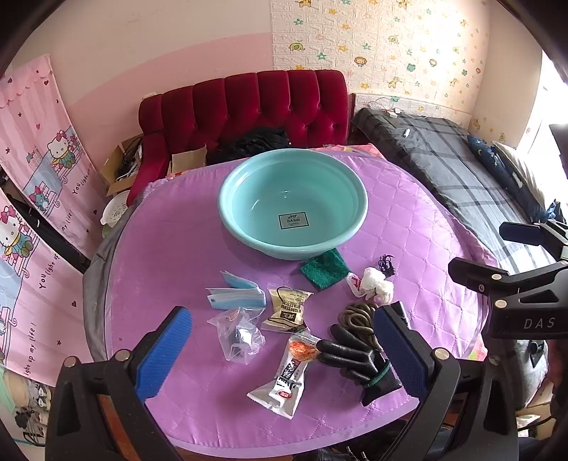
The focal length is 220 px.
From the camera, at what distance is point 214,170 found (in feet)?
1.870

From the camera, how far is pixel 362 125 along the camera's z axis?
4.113 ft

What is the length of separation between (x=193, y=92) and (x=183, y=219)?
941 mm

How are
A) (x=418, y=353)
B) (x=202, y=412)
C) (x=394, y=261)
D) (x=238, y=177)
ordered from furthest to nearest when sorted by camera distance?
(x=238, y=177), (x=394, y=261), (x=202, y=412), (x=418, y=353)

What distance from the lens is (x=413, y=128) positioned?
1120 mm

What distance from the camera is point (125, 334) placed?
1.059ft

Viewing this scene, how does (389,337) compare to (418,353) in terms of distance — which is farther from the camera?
(389,337)

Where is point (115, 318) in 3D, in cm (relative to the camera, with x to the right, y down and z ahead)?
(-33.7, 15.0, 33.7)

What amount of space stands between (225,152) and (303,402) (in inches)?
42.72

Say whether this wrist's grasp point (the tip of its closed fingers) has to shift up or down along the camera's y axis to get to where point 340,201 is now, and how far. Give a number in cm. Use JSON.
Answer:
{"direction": "up", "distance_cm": 12.7}

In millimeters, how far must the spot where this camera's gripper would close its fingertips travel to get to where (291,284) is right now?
260

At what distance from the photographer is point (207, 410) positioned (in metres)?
0.263

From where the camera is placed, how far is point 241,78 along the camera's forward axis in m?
0.936

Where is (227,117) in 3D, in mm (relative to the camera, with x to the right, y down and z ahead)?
(-294, -712, 1039)

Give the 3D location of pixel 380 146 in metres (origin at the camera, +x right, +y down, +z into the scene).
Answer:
(0.616, -0.604, 1.137)

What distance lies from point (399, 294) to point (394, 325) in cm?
31.9

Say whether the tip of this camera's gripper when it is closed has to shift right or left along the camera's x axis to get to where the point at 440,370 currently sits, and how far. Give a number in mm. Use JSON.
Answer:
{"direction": "right", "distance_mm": 59}

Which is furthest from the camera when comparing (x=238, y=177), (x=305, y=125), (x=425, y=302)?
(x=305, y=125)

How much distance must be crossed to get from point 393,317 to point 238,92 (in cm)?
126.6

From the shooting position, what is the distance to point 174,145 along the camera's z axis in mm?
1058

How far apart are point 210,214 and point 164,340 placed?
1.401 ft

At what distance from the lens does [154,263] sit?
0.409 m

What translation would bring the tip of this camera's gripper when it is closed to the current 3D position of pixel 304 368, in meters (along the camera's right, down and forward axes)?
(0.035, 0.141, 0.144)

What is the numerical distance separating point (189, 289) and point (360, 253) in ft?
1.108

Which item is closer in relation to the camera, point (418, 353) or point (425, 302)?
point (418, 353)

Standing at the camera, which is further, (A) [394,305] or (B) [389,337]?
(A) [394,305]

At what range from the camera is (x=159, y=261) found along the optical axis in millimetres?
413
